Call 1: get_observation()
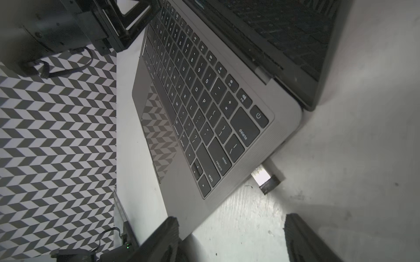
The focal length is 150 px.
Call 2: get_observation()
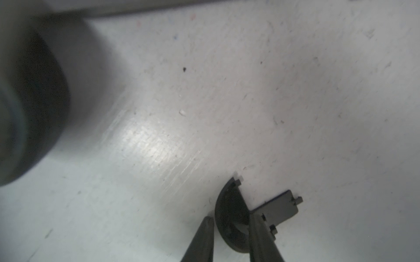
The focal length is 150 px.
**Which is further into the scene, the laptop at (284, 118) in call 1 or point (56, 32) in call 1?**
That's point (56, 32) in call 1.

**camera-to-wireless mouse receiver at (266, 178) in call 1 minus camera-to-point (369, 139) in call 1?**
It's 1.3 in farther away.

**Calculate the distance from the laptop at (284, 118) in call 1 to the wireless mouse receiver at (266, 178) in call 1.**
It's about 1.6 in.

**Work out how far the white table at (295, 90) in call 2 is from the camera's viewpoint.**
Looks like 3.6 in.

